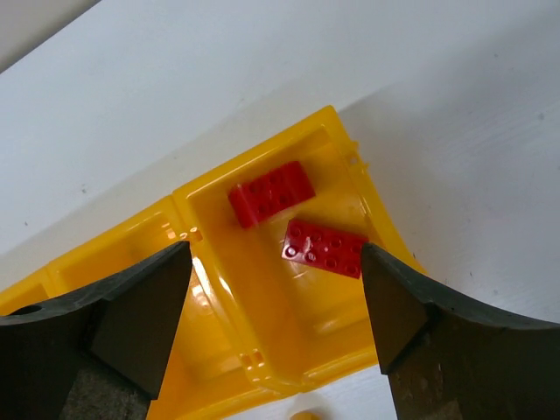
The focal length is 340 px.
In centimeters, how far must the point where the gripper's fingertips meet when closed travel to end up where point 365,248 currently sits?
3.9

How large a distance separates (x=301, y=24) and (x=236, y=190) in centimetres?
14.7

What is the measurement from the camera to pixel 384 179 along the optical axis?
0.274m

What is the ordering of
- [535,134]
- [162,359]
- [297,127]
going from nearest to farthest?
[162,359] → [297,127] → [535,134]

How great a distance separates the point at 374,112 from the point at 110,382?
24.9cm

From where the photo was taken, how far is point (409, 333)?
3.54 inches

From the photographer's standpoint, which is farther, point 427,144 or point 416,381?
point 427,144

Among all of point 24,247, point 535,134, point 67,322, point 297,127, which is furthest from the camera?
point 24,247

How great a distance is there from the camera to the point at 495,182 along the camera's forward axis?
0.257 metres

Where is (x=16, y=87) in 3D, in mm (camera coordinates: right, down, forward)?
(-272, -121, 340)

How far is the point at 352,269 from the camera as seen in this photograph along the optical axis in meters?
0.263

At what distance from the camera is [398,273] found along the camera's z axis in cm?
10.5

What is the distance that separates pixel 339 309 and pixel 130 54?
294 mm

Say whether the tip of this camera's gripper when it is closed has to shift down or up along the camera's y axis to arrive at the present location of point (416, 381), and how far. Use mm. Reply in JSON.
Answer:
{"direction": "down", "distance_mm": 25}

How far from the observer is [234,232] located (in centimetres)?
25.7

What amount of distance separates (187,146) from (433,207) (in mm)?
214

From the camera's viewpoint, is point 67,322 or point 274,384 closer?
point 67,322

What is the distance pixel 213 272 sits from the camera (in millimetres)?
223

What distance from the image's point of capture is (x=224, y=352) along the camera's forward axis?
1.021ft

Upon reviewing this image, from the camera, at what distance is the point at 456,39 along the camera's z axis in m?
0.256

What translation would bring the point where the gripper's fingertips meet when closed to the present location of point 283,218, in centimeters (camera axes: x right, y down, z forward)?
(0.2, -1.0, 13.7)

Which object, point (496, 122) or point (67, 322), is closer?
point (67, 322)

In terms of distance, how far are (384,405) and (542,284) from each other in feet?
0.520

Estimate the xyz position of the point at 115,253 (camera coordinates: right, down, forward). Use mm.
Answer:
(-146, 39, 290)

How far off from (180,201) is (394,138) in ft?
0.552

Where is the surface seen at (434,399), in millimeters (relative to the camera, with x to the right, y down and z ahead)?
(33, 43, 76)

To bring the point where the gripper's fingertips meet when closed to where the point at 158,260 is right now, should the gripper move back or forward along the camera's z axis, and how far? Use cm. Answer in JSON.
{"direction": "back", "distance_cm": 3.1}
